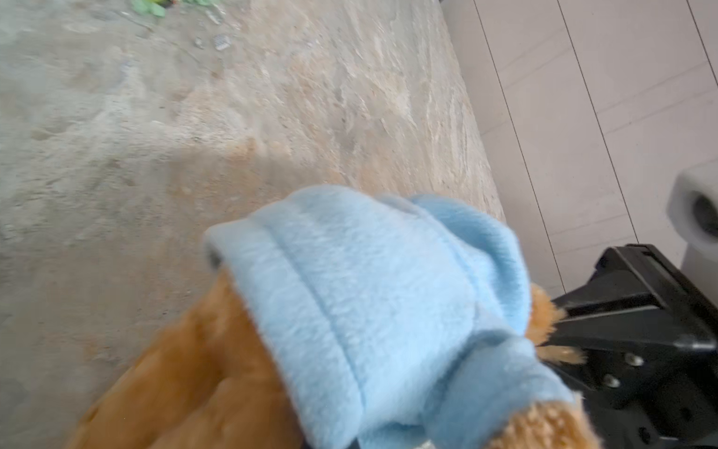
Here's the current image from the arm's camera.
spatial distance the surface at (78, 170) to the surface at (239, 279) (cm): 16.4
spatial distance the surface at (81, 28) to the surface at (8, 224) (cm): 12.8
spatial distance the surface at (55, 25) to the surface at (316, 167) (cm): 20.0
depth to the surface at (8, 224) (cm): 14.2
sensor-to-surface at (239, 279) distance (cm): 8.1
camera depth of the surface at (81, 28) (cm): 19.6
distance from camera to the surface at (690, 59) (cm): 55.8
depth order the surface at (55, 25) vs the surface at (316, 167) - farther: surface at (316, 167)
